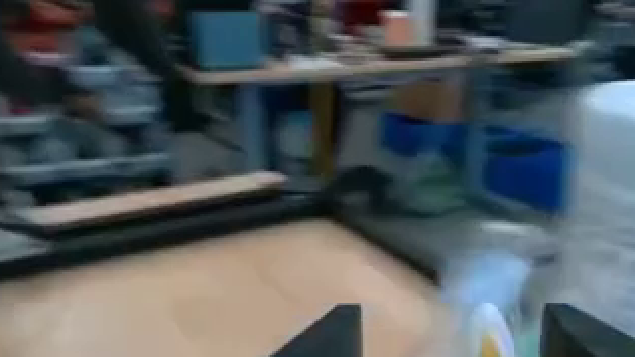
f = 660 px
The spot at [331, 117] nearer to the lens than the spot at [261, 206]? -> No
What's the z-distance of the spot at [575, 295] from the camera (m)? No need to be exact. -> 0.3 m
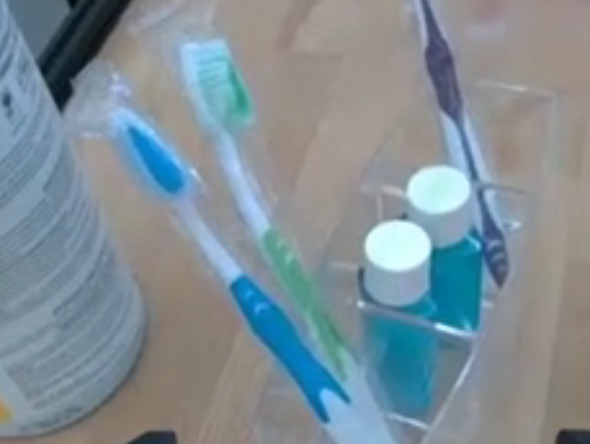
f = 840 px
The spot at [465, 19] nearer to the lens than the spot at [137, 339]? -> No
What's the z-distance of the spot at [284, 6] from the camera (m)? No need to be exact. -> 0.5 m
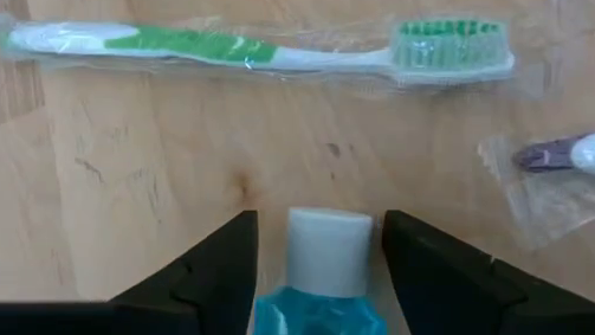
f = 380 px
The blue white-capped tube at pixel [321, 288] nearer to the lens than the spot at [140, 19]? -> Yes
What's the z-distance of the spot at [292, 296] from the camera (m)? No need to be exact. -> 0.1 m
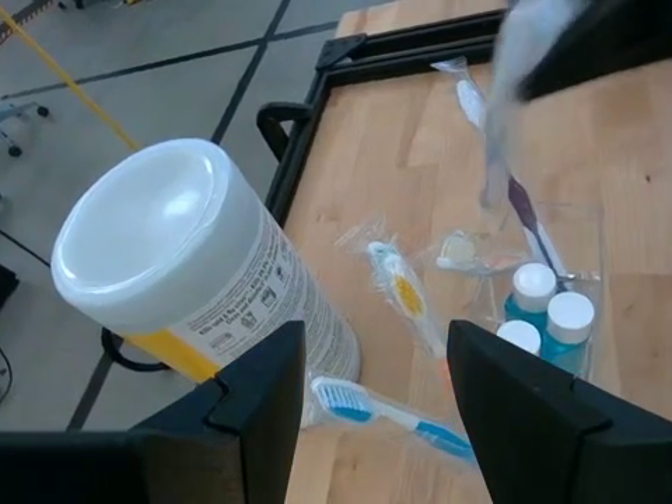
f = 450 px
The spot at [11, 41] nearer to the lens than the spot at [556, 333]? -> No
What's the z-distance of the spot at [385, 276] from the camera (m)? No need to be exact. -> 0.2 m
